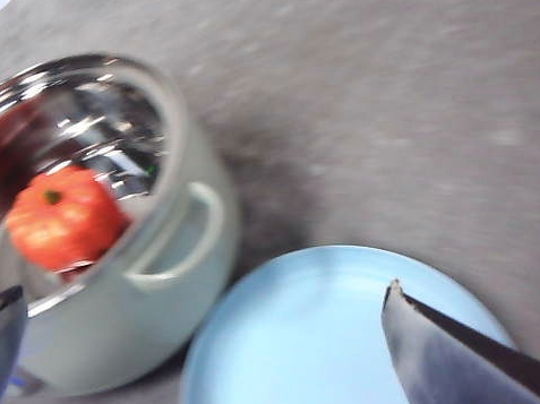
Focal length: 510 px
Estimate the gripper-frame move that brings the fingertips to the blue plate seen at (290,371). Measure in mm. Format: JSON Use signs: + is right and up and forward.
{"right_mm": 56, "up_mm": -159, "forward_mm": 164}

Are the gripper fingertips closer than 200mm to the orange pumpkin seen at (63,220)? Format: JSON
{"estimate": false}

